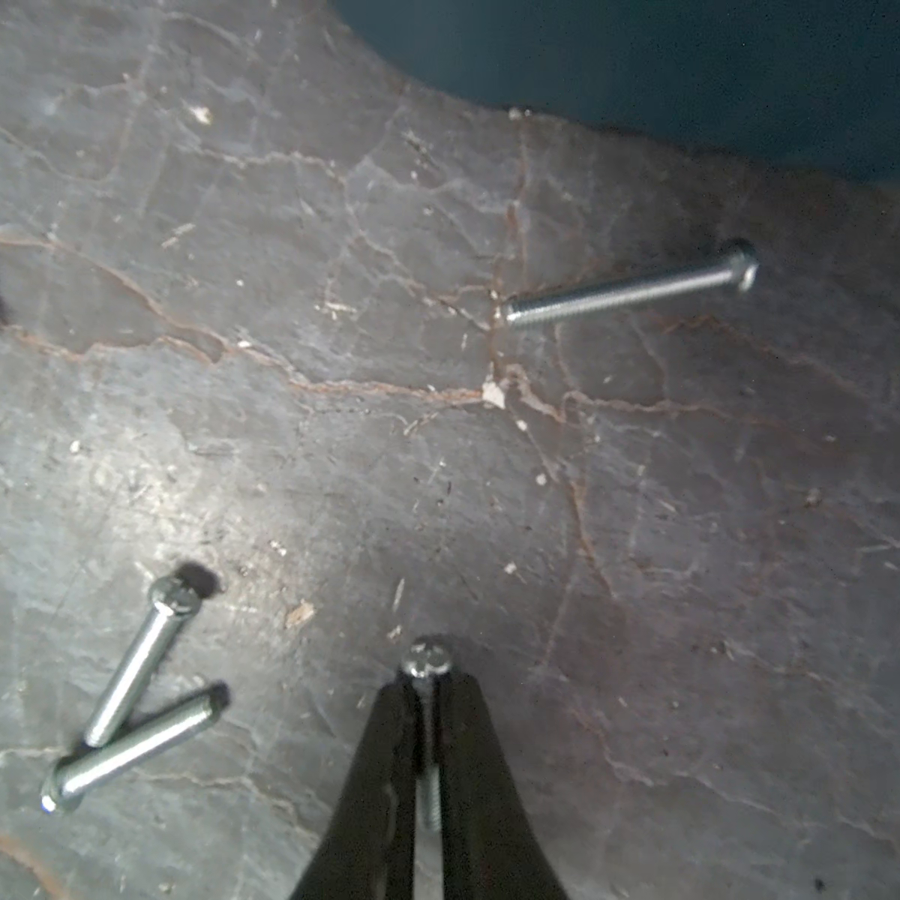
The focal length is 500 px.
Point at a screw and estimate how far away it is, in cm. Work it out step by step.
Position in the image: (735, 267)
Edges: (509, 326), (758, 262)
Size in pixels = √((758 - 509)² + (326 - 262)²) = 257 px
Actual size ≈ 4.4 cm
Distance from the camera = focal length × actual size / size in pixels = 500 × 4.4 / 257 = 8.6 cm
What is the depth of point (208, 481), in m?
0.098
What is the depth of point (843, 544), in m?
0.100
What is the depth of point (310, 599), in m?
0.100
